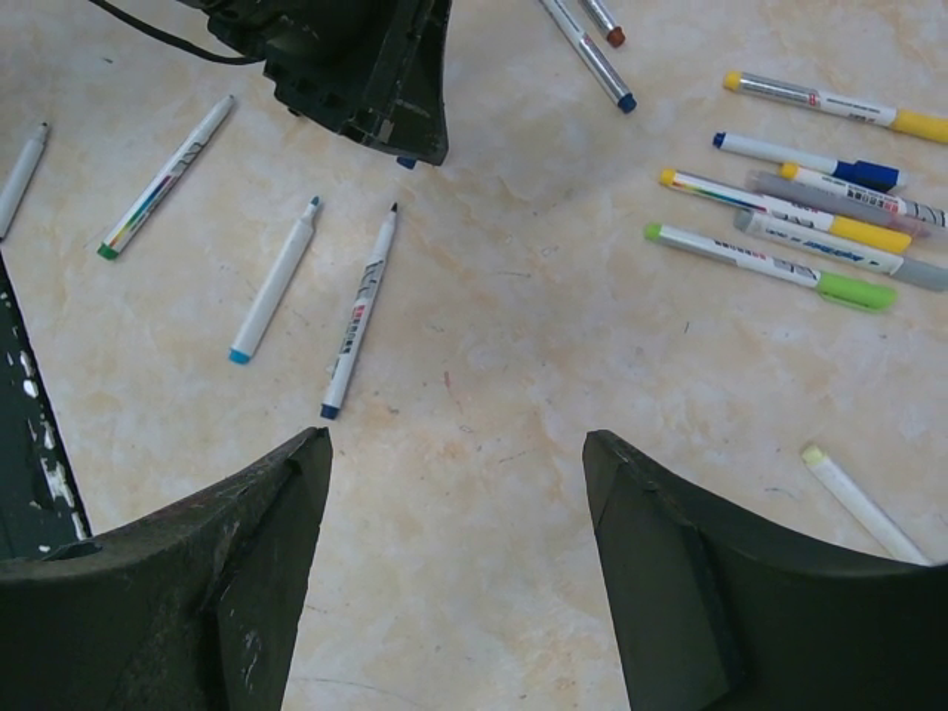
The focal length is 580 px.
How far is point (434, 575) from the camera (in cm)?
31.7
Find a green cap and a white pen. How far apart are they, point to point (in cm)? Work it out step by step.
Green cap: at (853, 292), depth: about 32.2 cm
White pen: at (374, 273), depth: about 34.3 cm
Gap across the image: about 27.2 cm
Depth gap = 34.3 - 32.2 = 2.1 cm
Total distance = sqrt(gap across the image^2 + depth gap^2) = sqrt(27.2^2 + 2.1^2) = 27.3 cm
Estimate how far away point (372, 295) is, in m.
0.342
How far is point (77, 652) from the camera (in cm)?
5.4
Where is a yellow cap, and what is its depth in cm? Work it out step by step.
Location: (880, 237)
Edge pixels: (833, 223), (907, 245)
Size in pixels = sqrt((907 - 833)^2 + (245 - 223)^2) = 77 px
True size: about 4.1 cm
Distance from the camera = focal length * true size / size in pixels = 580 * 4.1 / 77 = 30.9 cm
